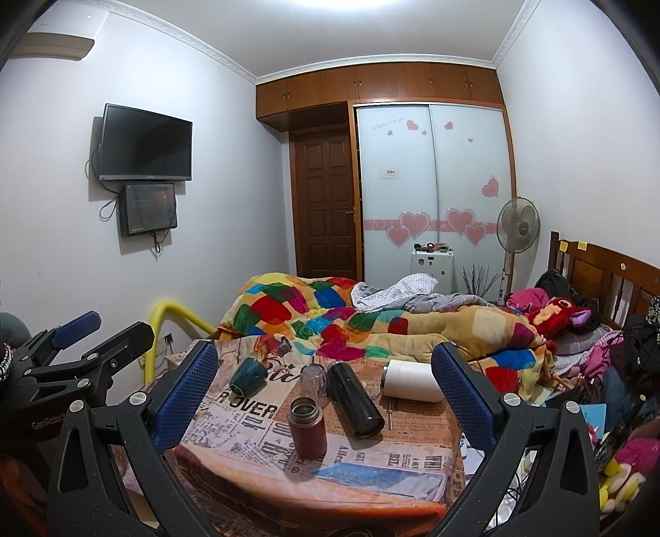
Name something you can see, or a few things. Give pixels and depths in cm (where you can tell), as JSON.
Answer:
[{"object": "black flask", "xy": [354, 399], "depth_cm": 45.1}, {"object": "white cup", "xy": [413, 380], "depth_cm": 46.6}, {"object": "dark green cup", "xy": [247, 373], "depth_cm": 55.6}, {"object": "clear cup", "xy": [312, 376]}]

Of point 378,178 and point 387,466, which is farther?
point 378,178

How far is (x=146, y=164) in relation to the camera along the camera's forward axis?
44.19 inches

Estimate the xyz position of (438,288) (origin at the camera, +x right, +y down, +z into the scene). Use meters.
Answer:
(0.945, 0.125, 1.917)

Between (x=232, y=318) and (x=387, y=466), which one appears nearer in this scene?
(x=387, y=466)

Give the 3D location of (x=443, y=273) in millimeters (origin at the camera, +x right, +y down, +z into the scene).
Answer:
(969, 2, 1875)

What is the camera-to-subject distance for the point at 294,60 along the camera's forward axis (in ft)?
6.156

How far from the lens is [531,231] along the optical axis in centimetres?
140.2

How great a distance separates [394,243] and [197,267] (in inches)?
67.21

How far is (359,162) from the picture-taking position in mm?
2216

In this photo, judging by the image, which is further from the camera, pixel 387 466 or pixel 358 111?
pixel 358 111

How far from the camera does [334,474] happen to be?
0.337 metres

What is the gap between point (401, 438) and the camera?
0.394m

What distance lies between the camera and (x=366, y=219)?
2333 mm

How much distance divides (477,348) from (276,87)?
2865 mm

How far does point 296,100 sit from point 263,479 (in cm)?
282.3

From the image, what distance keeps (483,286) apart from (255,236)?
2300mm

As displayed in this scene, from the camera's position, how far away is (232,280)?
2163 mm
